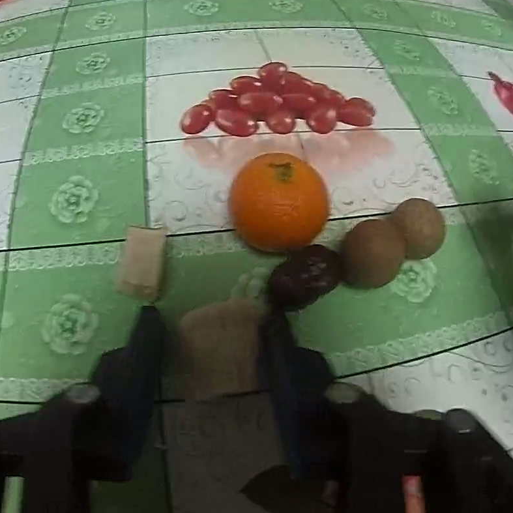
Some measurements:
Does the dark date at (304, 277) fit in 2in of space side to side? yes
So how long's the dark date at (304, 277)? Around 1.1in, longest side.
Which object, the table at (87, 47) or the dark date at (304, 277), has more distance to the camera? The more distant is the table.
